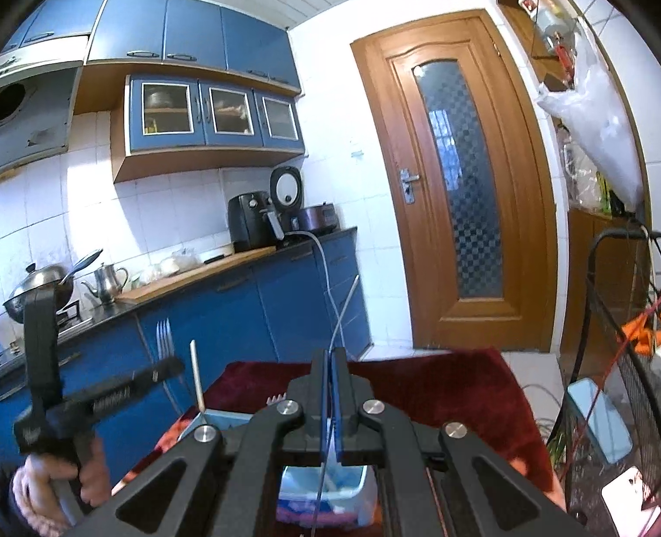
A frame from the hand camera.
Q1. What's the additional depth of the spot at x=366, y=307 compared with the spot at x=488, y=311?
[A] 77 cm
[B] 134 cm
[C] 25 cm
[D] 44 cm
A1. [D]

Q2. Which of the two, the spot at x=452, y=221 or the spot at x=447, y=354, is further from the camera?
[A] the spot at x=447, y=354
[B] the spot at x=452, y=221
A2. [B]

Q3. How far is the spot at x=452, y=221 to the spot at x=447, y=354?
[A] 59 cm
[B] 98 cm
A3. [B]

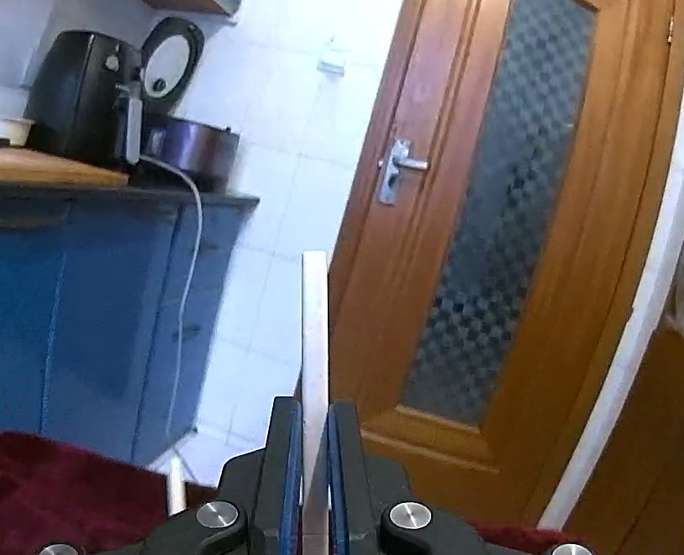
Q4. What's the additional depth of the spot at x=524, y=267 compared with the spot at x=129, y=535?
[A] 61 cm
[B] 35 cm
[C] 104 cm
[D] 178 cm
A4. [C]

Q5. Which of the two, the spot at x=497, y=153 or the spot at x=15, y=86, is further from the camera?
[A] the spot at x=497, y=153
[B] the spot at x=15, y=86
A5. [A]

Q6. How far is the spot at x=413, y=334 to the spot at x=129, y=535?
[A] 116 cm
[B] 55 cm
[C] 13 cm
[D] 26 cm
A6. [A]

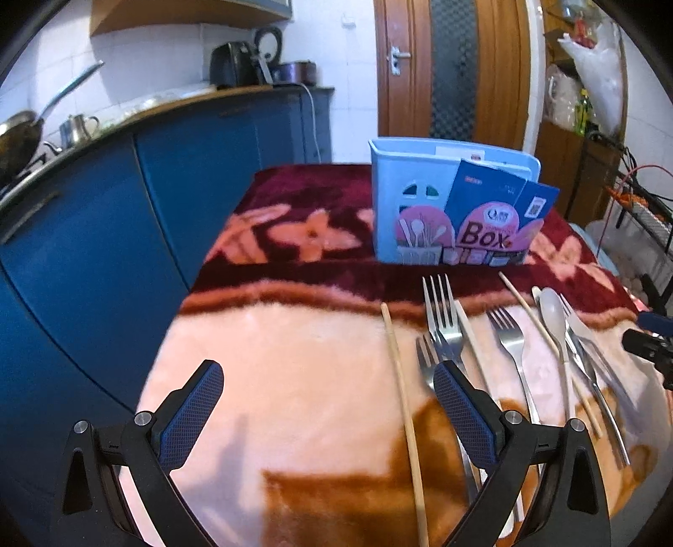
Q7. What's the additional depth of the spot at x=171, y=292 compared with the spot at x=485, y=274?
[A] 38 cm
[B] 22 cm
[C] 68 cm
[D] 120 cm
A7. [A]

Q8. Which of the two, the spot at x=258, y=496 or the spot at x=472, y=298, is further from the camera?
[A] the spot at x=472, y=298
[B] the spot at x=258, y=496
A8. [A]

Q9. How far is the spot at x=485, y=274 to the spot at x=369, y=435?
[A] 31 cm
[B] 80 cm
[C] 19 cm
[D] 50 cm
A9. [C]

